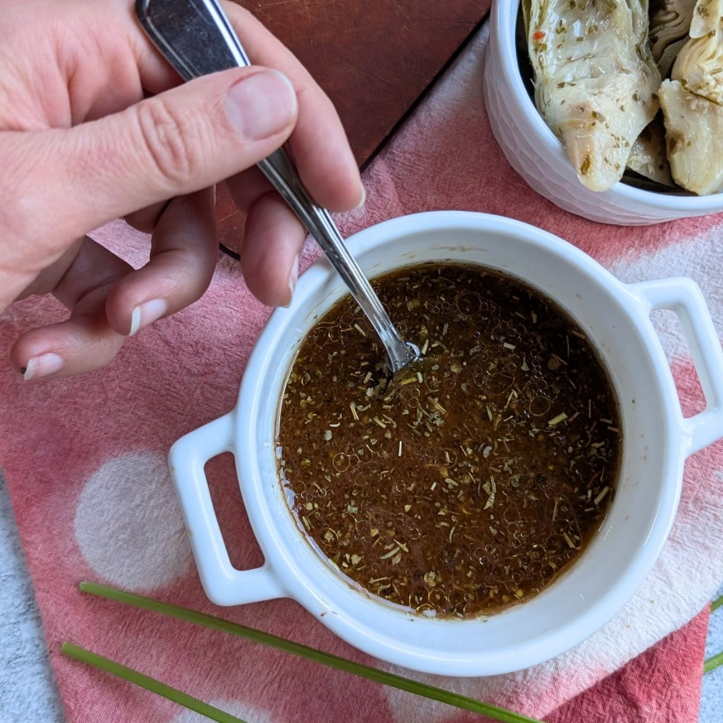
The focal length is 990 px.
What gripper opening do I need for the brown vinaigrette dressing at (451, 442)?
Answer: 9.1 cm
How wide is the bowl rim at (310, 583), for grasping purposes?
Answer: 11.2 cm
What is the true length of the ramekin handle at (207, 520), not its size in pixels?
Answer: 4.2 cm
